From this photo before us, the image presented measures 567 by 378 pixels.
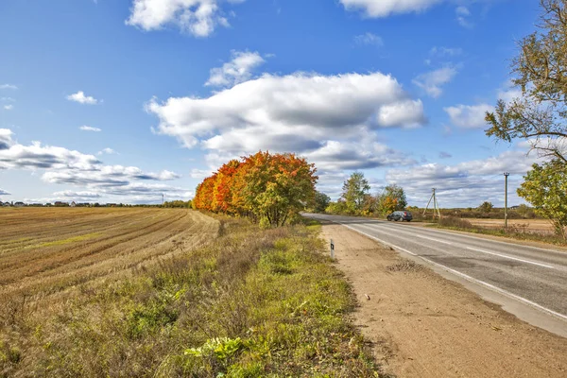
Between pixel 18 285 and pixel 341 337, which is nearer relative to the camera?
pixel 341 337

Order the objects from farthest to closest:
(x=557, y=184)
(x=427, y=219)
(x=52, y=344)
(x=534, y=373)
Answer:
(x=427, y=219), (x=557, y=184), (x=52, y=344), (x=534, y=373)

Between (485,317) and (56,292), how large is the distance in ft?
43.0

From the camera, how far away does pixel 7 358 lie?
572 cm

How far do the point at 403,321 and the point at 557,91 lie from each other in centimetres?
1821

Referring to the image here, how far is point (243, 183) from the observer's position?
1212 inches

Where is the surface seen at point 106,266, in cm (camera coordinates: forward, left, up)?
(1521, 863, -380)

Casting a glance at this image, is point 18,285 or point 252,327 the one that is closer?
point 252,327

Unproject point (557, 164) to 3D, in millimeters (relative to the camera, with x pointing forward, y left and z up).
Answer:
(18578, -16283, 1434)

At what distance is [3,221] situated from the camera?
40875 millimetres

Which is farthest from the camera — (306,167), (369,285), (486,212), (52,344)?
(486,212)

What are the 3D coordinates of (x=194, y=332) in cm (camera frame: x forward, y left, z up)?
(605, 173, -278)

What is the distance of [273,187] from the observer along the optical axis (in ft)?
89.7

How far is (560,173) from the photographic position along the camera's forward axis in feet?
61.0

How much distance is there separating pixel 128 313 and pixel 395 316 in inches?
254

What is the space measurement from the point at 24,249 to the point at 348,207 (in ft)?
217

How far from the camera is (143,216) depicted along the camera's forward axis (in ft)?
203

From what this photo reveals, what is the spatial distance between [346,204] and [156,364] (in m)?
76.6

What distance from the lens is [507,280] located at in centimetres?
898

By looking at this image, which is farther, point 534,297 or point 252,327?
point 534,297

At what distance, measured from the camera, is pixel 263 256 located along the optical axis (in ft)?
39.3

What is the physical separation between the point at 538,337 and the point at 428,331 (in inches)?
66.4

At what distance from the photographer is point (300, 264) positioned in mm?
11430
